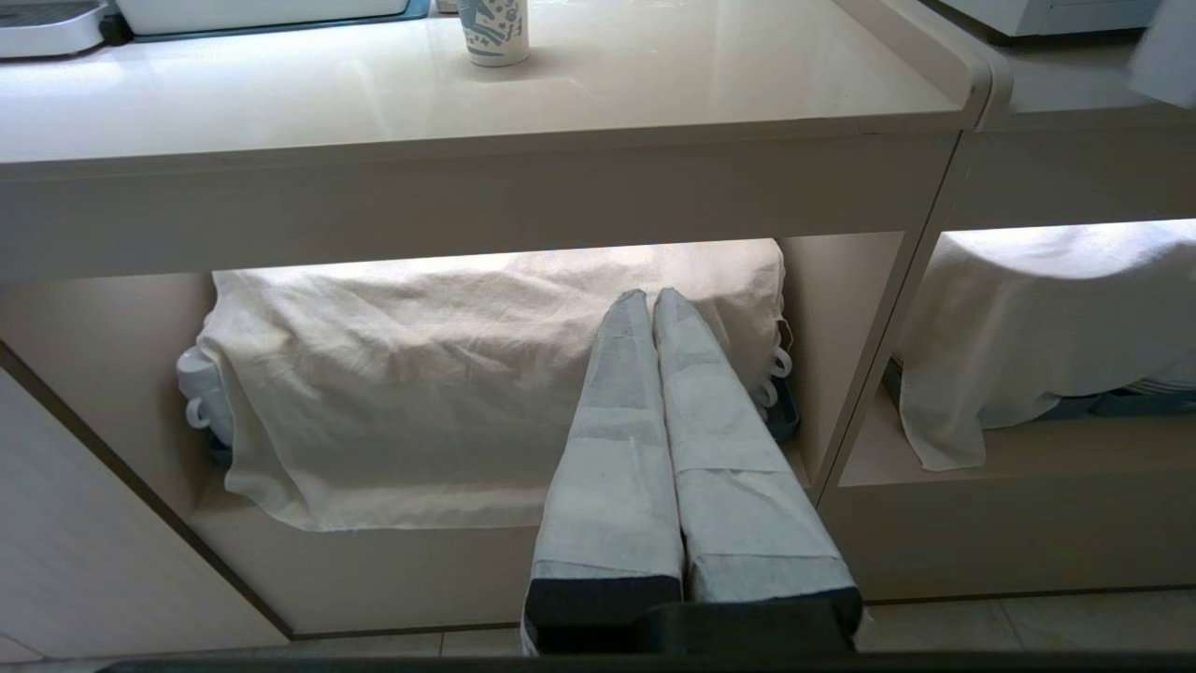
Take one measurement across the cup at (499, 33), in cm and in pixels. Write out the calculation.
Physical size ≈ 5.3 cm
Edge pixels: (464, 33), (527, 33)
Size in the image = 527 - 464 = 63 px
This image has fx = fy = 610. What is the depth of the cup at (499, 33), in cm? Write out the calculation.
Depth = focal length · physical size / size in the image = 610 · 5.3 / 63 = 51.3 cm
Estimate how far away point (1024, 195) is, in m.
0.48
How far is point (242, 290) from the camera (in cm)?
78.7
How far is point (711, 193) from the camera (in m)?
0.47
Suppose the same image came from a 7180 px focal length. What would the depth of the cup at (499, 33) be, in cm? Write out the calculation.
Depth = focal length · physical size / size in the image = 7180 · 5.3 / 63 = 604.0 cm
